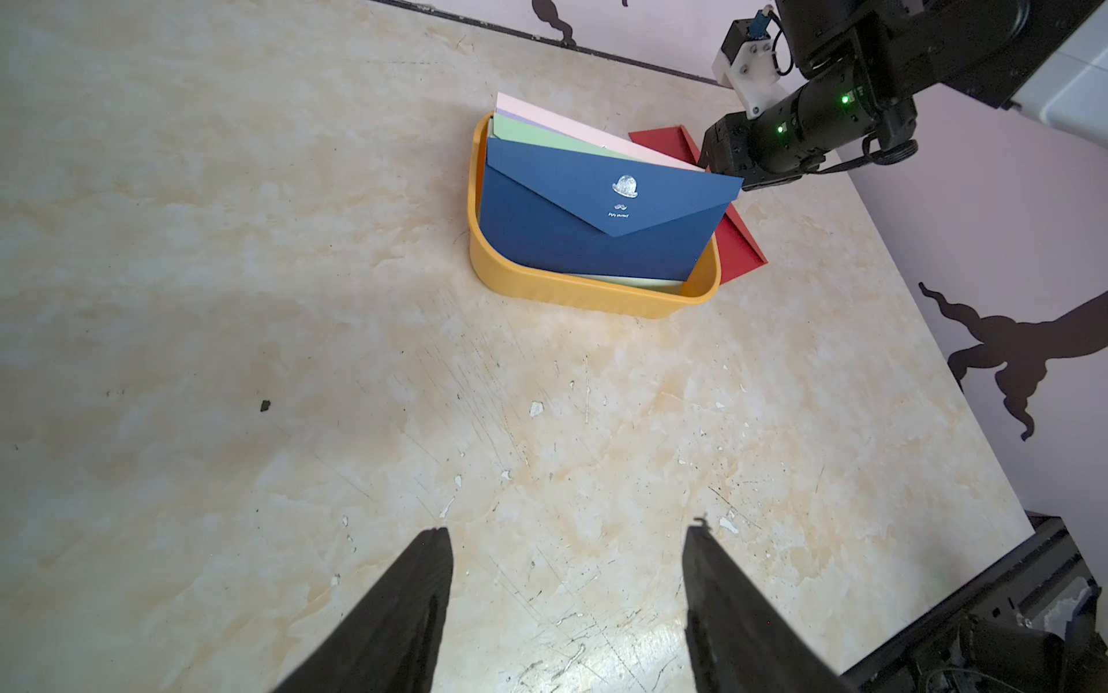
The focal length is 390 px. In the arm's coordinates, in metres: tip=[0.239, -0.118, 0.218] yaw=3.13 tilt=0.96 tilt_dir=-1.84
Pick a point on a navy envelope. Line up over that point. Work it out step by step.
Navy envelope: at (579, 212)
Where the gripper would land: (455, 537)
Offset right in the image: about 0.062 m
Offset up in the image: about 0.219 m
Image right, in the arm's axes = (cos(yaw), sin(yaw)) = (cos(3.13), sin(3.13)) = (-1.000, 0.012)
Image up, in the arm's axes = (-sin(yaw), cos(yaw)) = (-0.012, -1.000)
Move = offset right * image right + offset up * image up = 0.062 * (-1.000, 0.012) + 0.219 * (-0.012, -1.000) = (-0.065, -0.218) m
Goal = tip + move = (0.239, -0.118) + (-0.065, -0.218) = (0.174, -0.336) m
Distance to move = sqrt((-0.065)^2 + (-0.218)^2) = 0.227 m
Lined up to begin with (within 0.02 m)? 0.227 >= 0.02, so no
